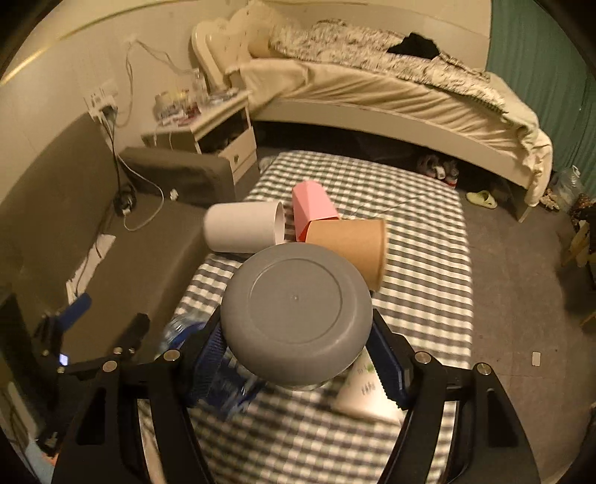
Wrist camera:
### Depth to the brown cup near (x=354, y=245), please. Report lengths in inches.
9.1 inches

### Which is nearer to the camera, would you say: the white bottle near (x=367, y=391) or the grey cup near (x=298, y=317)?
the grey cup

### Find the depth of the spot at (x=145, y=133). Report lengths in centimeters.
83.1 centimeters

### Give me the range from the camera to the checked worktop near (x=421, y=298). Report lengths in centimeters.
26.8 centimeters

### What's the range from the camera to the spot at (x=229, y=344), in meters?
0.087 meters

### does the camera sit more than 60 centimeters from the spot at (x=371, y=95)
yes

